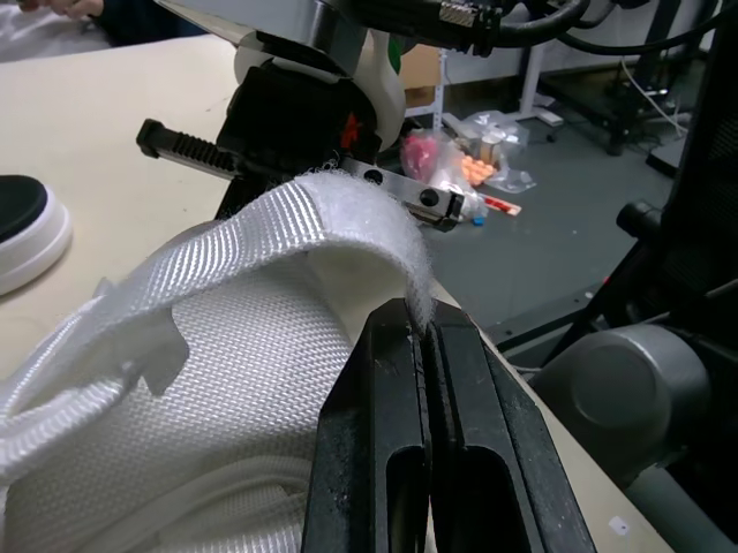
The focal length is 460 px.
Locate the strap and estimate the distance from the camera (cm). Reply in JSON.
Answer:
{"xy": [290, 219], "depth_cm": 6.9}

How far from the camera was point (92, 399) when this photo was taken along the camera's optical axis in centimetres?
6.8

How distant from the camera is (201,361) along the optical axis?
3.64 inches

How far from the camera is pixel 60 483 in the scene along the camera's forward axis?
0.263ft

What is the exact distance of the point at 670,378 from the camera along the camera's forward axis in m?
0.28

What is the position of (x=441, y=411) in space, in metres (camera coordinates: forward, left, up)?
(0.064, -0.010, -0.019)

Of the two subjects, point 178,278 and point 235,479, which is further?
point 235,479

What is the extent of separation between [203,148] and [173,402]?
0.11 metres

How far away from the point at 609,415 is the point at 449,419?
11.31 inches

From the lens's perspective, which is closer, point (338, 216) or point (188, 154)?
point (338, 216)

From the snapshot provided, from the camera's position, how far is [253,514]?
9.2cm

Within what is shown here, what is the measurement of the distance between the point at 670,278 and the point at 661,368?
30.4 centimetres

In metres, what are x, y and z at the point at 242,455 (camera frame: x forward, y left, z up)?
(0.090, 0.026, -0.036)

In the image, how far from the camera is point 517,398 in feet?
0.22

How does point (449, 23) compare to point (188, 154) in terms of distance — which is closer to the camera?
point (449, 23)

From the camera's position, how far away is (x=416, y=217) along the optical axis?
0.530 feet

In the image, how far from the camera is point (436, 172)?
4.858ft
